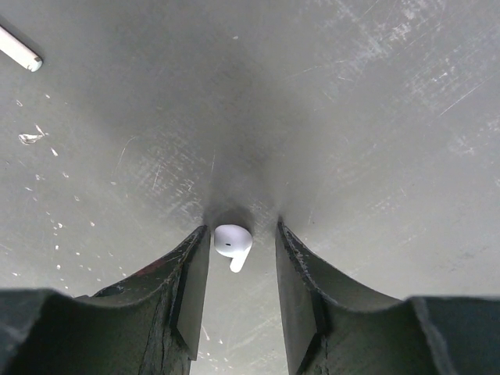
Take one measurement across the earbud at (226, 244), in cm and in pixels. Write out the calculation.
Actual span ~ 1.9 cm
Endpoints: (214, 239), (248, 254)
Span in the image = sqrt((248 - 214)**2 + (254 - 239)**2) = 37 px
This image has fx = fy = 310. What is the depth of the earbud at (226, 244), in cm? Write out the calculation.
Distance = focal length * actual span / span in the image = 310 * 1.9 / 37 = 15.9 cm
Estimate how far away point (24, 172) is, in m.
0.14
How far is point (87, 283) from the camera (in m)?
0.18
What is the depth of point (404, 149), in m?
0.12
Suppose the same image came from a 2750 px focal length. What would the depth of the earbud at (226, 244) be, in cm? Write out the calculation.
Distance = focal length * actual span / span in the image = 2750 * 1.9 / 37 = 141.2 cm
